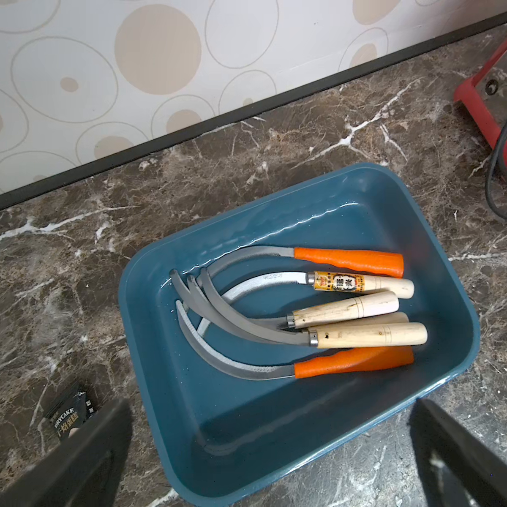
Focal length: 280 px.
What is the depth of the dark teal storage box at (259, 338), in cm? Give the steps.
Real size ≈ 35.0 cm
Edges: (142, 398), (440, 247)
Apparent size = √((440 - 142)² + (398 - 247)²) = 334 px
Depth = focal length × real size / apparent size = 280 × 35.0 / 334 = 29.3 cm
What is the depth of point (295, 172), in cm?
42.5
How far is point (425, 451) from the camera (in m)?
0.088
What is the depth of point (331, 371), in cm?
33.8
